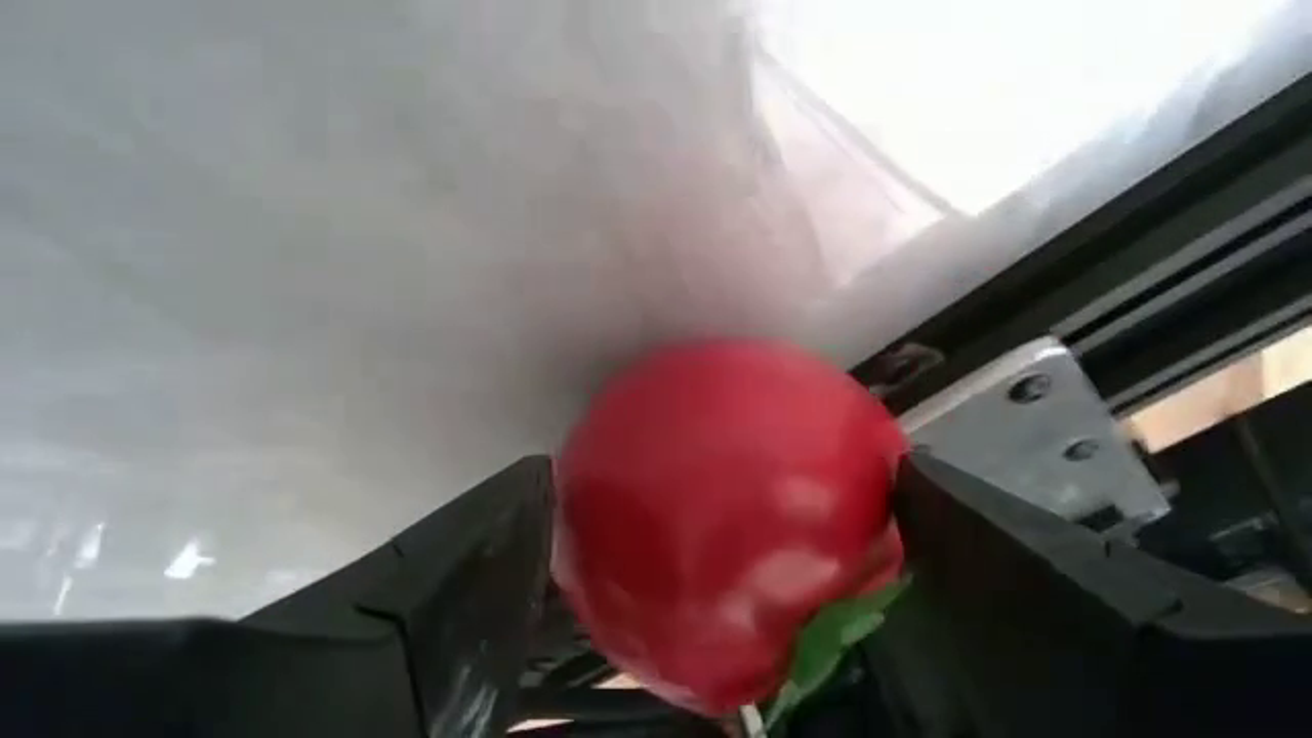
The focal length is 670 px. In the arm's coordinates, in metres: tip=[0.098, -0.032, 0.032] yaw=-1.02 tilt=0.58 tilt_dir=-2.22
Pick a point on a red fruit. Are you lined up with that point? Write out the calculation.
Red fruit: at (728, 515)
Spot straight below the gripper: (671, 307)
Error right in the picture ≈ -0.004 m
Error up in the picture ≈ 0.007 m (measured in the arm's xy plane; from this camera angle, the point appears below the landing spot)
Picture right, in the arm's axes = (cos(yaw), sin(yaw)) = (cos(-1.02), sin(-1.02)) = (0.523, -0.852)
Picture up, in the arm's axes = (-sin(yaw), cos(yaw)) = (0.852, 0.523)
Move = error right · picture right + error up · picture up = -0.004 · (0.523, -0.852) + 0.007 · (0.852, 0.523) = (0.004, 0.007) m
New position = tip + move = (0.098, -0.032) + (0.004, 0.007) = (0.102, -0.025) m
Distance to move = √(0.004² + 0.007²) = 0.008 m
Lined up (within 0.02 m)? 0.008 < 0.02, so yes
